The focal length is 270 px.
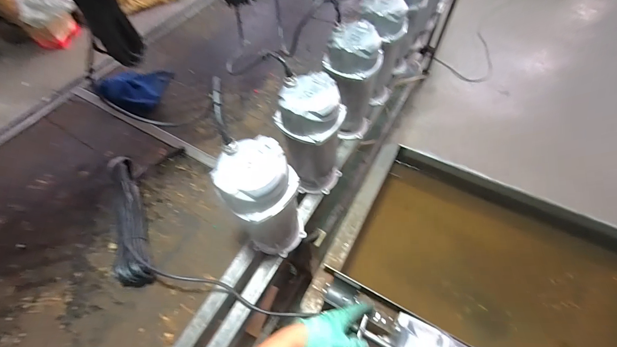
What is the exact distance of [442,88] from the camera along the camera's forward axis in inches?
85.66

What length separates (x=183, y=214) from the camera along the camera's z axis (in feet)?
2.373

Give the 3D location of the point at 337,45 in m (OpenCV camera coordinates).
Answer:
(0.065, -0.284, 0.598)

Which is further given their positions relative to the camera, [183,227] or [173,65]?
[173,65]

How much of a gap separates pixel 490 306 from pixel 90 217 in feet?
3.685

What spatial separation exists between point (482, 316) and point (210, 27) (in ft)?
4.727

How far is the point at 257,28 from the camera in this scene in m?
1.201

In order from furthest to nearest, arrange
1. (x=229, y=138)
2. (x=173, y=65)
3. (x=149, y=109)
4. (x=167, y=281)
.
1. (x=173, y=65)
2. (x=149, y=109)
3. (x=167, y=281)
4. (x=229, y=138)

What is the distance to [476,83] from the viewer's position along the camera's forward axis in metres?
2.232

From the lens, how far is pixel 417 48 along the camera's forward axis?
1.105 metres

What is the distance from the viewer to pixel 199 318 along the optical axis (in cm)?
58.8

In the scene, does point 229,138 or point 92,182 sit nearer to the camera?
point 229,138

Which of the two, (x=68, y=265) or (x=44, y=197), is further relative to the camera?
(x=44, y=197)

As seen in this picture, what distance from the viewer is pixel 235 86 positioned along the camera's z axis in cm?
101.3

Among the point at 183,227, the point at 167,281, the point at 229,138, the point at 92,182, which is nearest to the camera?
the point at 229,138

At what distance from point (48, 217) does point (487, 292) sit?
4.045 feet

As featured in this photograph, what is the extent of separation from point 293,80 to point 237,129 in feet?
1.285

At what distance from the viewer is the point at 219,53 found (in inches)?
43.90

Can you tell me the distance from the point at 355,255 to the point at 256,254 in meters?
0.417

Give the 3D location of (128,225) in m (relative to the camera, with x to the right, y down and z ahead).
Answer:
(-0.434, 0.126, 0.651)

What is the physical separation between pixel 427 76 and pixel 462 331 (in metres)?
2.017

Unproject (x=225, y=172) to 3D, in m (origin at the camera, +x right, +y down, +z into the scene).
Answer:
(-0.133, -0.002, 0.432)

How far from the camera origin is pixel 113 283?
64.8 centimetres
